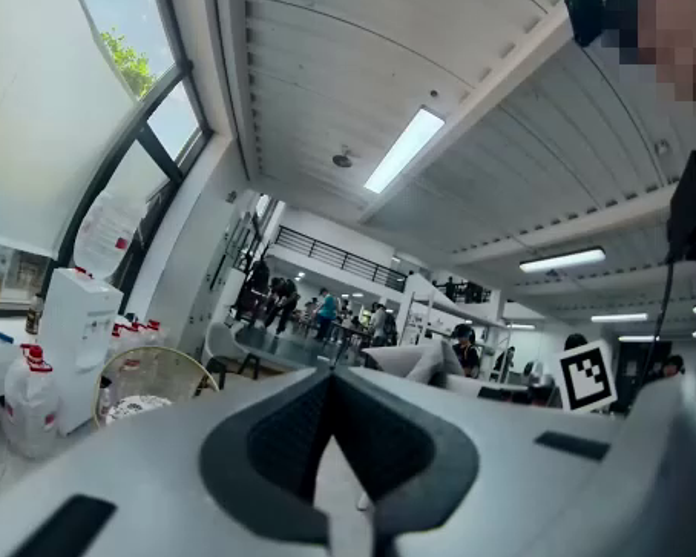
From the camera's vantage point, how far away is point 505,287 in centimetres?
422.1

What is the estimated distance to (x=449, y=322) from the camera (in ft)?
12.794

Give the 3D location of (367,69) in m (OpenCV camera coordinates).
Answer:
(0.169, -1.554, 1.347)

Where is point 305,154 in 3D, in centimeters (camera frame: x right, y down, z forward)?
(-51.9, -155.8, 262.8)

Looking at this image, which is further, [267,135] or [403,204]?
[403,204]

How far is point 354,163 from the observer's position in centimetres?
255.0

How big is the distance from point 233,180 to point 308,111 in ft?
4.792

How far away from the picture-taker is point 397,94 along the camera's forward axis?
1.498 meters

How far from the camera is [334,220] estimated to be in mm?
3624

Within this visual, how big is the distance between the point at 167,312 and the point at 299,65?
8.189ft

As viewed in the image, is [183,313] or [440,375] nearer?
[440,375]

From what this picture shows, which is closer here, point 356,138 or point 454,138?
point 454,138

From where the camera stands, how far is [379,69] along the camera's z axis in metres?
1.321

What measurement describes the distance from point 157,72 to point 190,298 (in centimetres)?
193.6

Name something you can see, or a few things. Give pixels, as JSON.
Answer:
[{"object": "chair", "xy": [144, 381]}]

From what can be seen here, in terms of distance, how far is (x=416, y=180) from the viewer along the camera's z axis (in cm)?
252.8

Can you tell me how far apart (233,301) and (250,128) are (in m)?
2.387

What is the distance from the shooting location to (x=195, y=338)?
2.267 m
